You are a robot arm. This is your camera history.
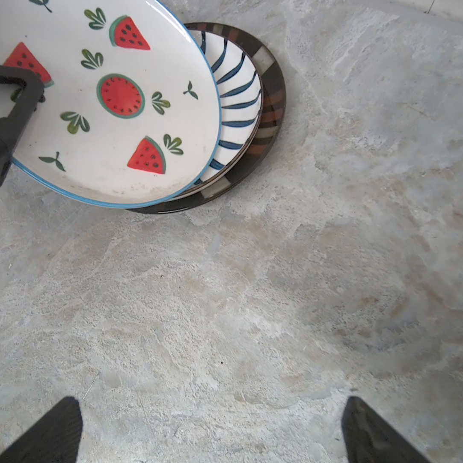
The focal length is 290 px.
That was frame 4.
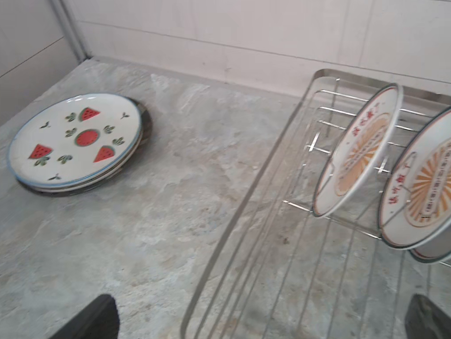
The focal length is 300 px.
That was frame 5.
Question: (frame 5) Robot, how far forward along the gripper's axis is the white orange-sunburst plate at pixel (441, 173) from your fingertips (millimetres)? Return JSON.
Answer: {"result_mm": 222}

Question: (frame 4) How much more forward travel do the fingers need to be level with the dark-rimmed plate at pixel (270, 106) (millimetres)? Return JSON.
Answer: {"result_mm": 245}

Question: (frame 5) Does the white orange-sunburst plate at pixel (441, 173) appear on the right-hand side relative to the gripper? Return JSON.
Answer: {"result": true}

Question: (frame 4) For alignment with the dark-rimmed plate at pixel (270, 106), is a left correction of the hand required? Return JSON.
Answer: {"result": false}

